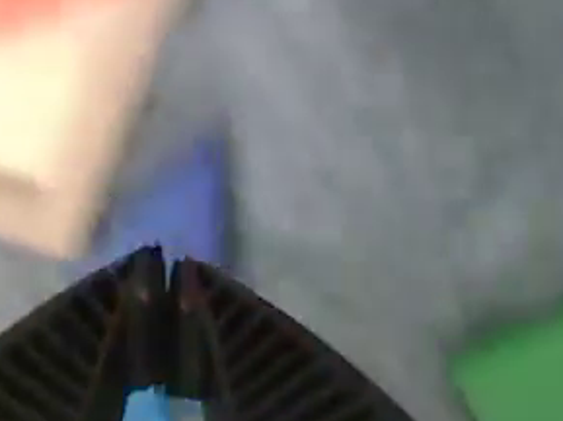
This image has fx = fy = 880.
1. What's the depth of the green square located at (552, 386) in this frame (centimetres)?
~21.4 centimetres
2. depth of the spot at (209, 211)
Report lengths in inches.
~7.4 inches
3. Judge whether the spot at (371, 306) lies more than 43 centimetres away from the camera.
no
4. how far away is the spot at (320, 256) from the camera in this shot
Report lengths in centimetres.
~20.5 centimetres
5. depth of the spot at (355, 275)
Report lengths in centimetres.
~20.7 centimetres
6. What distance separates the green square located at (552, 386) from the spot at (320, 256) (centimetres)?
~6.1 centimetres
